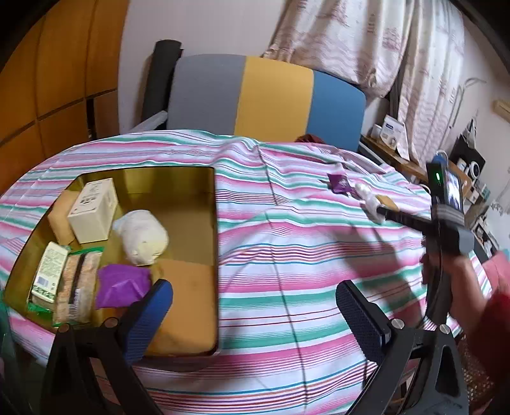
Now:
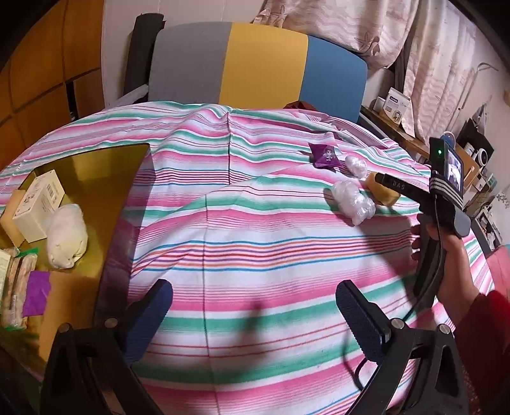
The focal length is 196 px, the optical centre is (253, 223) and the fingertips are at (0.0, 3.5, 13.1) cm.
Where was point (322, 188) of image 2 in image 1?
[341, 208]
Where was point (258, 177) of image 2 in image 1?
[295, 200]
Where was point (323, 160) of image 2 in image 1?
[339, 187]
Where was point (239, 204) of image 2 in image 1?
[289, 219]
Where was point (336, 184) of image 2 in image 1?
[350, 205]
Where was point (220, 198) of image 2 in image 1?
[276, 214]
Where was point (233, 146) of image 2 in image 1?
[270, 175]
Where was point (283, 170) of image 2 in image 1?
[312, 195]
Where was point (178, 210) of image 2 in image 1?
[245, 222]
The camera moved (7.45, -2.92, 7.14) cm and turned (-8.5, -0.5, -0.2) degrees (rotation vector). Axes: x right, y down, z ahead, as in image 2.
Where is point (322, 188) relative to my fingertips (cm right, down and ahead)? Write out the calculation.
Match in image 1: (341, 208)
Lens distortion: too large to triangulate
Estimated depth ≈ 28.5 cm
Right of the camera ≈ 10.6 cm
Down from the camera ≈ -5.3 cm
Offset = (right, down, depth) − fingertips = (10.6, -5.3, 28.5) − (0.0, 3.5, 13.1) = (10.6, -8.8, 15.4) cm
Between the fingers? no
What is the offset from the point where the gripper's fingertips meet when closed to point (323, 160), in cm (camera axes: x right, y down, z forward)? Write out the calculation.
Match in image 1: (339, 187)
Lens distortion: too large to triangulate
Estimated depth ≈ 31.3 cm
Right of the camera ≈ 12.2 cm
Down from the camera ≈ -10.9 cm
Offset = (right, down, depth) − fingertips = (12.2, -10.9, 31.3) − (0.0, 3.5, 13.1) = (12.2, -14.4, 18.2) cm
Between the fingers? no
